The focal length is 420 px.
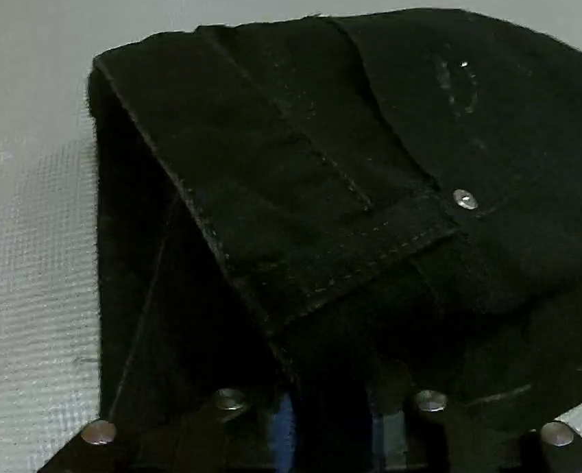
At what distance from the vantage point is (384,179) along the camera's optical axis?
135 mm

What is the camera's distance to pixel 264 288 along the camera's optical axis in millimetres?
105

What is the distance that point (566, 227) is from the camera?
0.163 meters

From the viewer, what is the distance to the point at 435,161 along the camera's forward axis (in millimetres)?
150

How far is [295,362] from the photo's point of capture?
9.7 cm

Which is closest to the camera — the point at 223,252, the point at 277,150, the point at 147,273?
the point at 223,252

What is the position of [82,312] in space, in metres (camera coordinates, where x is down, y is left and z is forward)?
(0.031, 0.082, 0.151)

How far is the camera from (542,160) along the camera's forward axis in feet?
0.578

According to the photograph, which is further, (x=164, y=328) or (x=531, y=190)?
(x=531, y=190)

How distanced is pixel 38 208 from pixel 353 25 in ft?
0.550

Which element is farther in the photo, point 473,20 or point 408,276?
point 473,20

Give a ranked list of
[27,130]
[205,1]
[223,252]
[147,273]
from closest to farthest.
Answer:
[223,252] < [147,273] < [27,130] < [205,1]

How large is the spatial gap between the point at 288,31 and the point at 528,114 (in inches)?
5.00

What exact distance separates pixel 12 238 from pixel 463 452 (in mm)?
188

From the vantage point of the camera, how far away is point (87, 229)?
170mm

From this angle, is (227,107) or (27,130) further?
(27,130)

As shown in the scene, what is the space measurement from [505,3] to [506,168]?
326 mm

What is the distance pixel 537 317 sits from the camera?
0.517ft

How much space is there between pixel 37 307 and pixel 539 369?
0.208m

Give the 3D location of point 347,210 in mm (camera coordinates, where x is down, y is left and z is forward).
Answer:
(-8, -17, 123)

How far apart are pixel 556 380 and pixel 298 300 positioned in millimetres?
126

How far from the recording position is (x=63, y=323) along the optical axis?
147 mm

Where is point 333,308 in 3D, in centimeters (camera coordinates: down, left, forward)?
(1.8, -1.1, 10.5)
